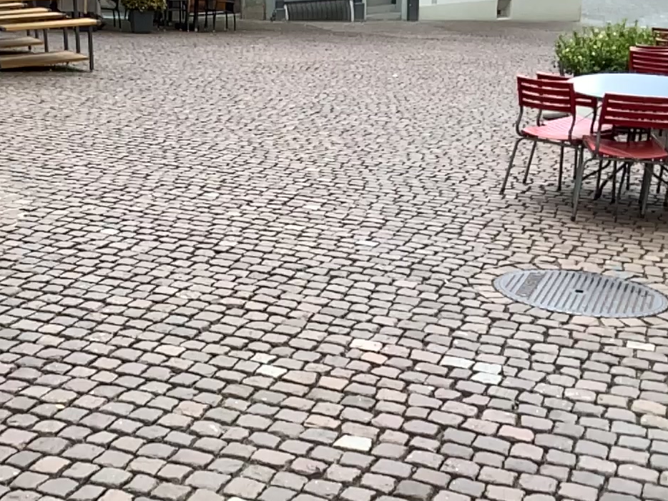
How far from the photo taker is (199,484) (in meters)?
3.07

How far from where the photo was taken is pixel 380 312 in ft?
15.3

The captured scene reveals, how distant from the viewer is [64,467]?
10.2 feet

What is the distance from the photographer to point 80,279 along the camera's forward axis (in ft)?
15.3

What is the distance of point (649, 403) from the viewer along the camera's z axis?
396 centimetres

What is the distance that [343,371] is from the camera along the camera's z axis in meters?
3.99

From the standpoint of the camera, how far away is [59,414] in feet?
11.3

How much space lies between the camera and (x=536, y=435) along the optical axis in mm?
3600
